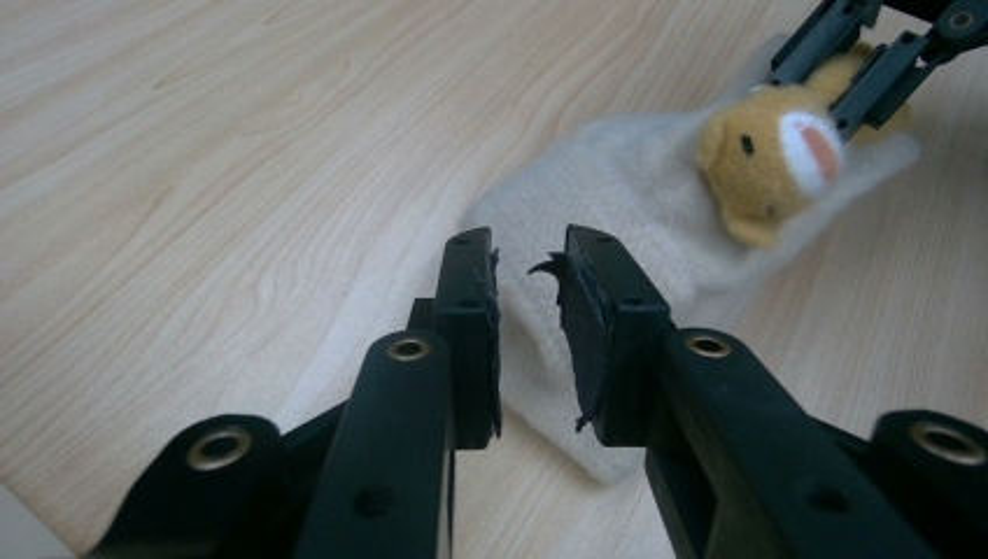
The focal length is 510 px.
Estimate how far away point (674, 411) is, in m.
0.072
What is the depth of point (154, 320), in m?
0.203
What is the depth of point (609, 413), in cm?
8.4
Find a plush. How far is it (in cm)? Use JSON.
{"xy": [765, 145], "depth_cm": 14.0}
